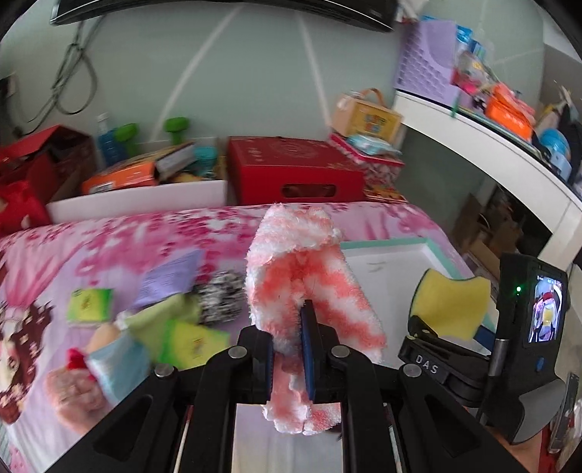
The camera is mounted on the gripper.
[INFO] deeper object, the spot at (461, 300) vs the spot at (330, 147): The spot at (330, 147)
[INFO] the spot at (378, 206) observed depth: 519 mm
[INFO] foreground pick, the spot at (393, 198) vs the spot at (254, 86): The spot at (254, 86)
